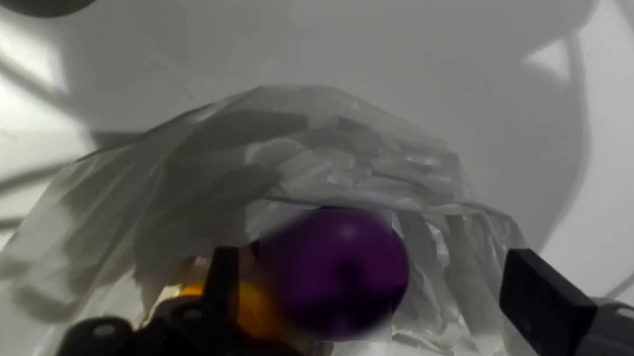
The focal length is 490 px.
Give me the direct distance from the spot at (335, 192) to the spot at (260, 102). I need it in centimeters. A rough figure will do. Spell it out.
five centimetres
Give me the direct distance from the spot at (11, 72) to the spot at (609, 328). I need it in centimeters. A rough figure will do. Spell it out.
nineteen centimetres
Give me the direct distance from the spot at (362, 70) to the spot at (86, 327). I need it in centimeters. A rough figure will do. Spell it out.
fourteen centimetres
